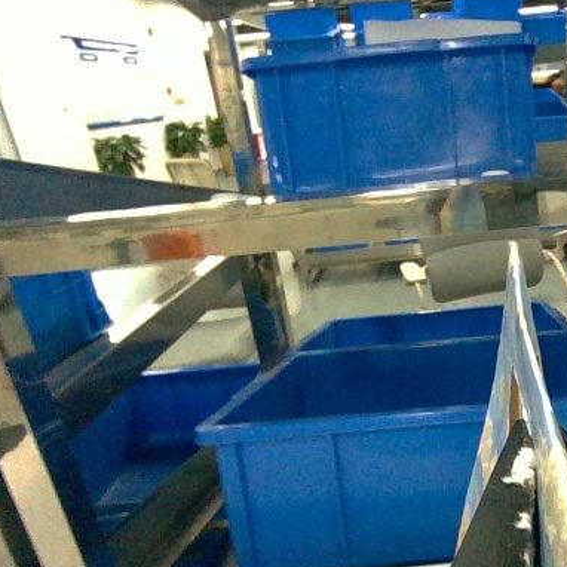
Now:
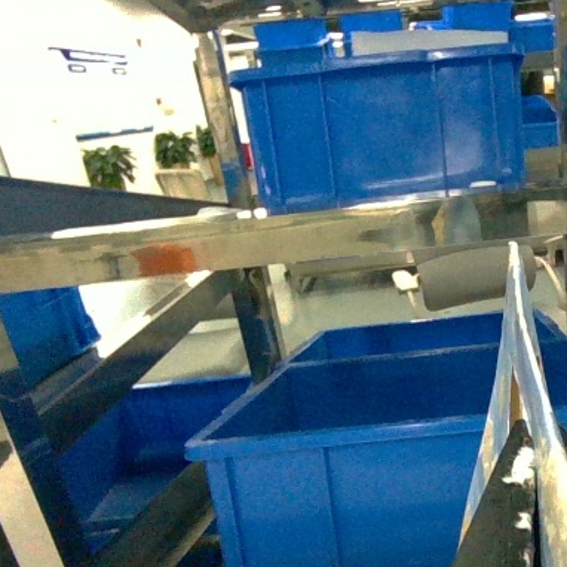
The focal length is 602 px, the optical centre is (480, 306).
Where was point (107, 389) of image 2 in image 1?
[118, 375]
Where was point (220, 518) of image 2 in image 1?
[229, 503]
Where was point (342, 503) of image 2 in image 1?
[350, 490]
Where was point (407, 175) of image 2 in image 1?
[418, 165]
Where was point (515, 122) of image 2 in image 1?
[527, 113]
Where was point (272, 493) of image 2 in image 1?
[281, 479]
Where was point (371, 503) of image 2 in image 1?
[379, 491]
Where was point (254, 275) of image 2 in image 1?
[263, 264]
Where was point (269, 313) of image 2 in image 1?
[278, 303]
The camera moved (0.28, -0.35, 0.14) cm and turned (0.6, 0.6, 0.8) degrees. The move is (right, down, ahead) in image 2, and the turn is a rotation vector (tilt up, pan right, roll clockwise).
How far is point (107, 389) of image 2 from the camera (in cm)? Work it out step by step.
Same point in image 1: (118, 375)
Lens distortion: small
With the camera's turn undone = (118, 375) rotated by (-0.6, -0.6, -0.8) degrees = (110, 387)
Disparity in x = 110 - 107 = 3 px, too small to triangulate
Depth ≈ 72.4 cm
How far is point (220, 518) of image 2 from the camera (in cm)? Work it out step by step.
Same point in image 1: (229, 503)
Lens distortion: small
With the camera's turn undone = (229, 503) rotated by (-0.6, -0.6, -0.8) degrees = (224, 514)
Disparity in x = 224 - 220 = 4 px, too small to triangulate
Depth ≈ 60.5 cm
